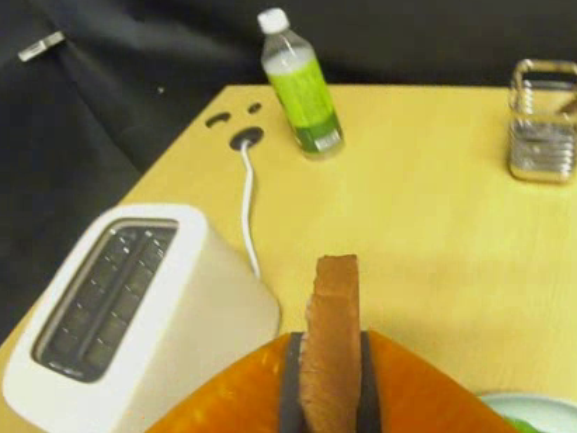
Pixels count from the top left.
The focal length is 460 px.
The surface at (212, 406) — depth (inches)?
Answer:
4.1in
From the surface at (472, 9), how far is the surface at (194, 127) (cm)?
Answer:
50.5cm
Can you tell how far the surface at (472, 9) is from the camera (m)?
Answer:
0.514m
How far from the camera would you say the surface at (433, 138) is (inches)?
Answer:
21.5in
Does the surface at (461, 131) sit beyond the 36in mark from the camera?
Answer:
no
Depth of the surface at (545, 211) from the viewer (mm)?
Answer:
408mm
